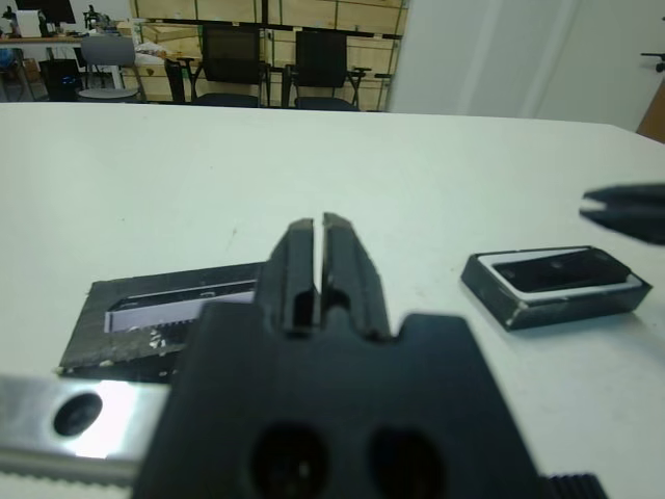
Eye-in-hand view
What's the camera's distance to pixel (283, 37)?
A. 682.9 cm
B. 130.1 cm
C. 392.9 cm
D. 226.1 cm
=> D.
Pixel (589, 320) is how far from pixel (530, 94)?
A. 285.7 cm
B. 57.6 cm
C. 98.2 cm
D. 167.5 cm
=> A.
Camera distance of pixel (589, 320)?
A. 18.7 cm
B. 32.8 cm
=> A.
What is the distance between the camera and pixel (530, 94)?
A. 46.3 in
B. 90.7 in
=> B.
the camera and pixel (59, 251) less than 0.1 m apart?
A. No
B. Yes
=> A.
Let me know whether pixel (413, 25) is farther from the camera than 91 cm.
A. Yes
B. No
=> A.
